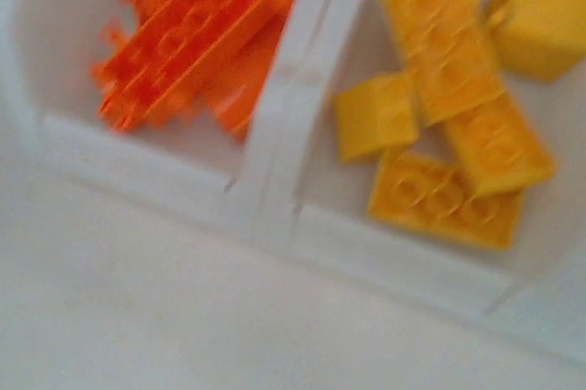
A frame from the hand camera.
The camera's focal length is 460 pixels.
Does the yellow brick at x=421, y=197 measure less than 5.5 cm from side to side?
yes
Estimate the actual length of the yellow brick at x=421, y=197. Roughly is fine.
~6 cm
